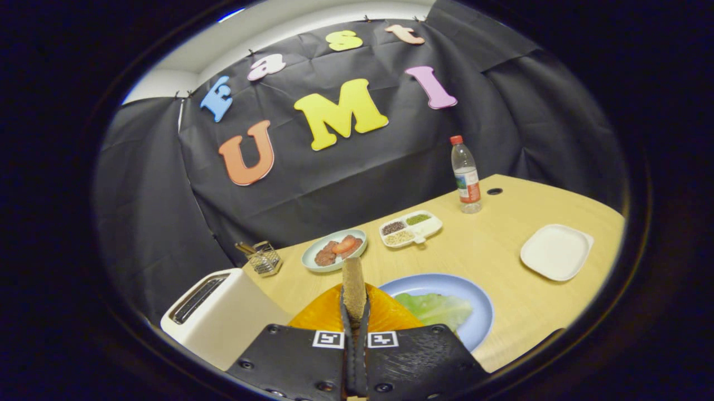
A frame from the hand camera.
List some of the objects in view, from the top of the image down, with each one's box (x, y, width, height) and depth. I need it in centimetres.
1. colorful letter: [405, 66, 52, 43]; 65.5 cm
2. colorful letter: [294, 79, 94, 72]; 67.6 cm
3. colorful letter: [219, 120, 55, 66]; 71.3 cm
4. plastic bottle: [450, 135, 31, 78]; 39.1 cm
5. white divided dish: [379, 210, 64, 38]; 43.7 cm
6. white divided dish: [301, 229, 66, 44]; 47.7 cm
7. brown meat slice: [315, 241, 23, 25]; 46.3 cm
8. wire utensil basket: [247, 241, 36, 35]; 45.2 cm
9. blue plate: [379, 273, 116, 79]; 20.0 cm
10. green lettuce leaf: [394, 294, 78, 37]; 17.5 cm

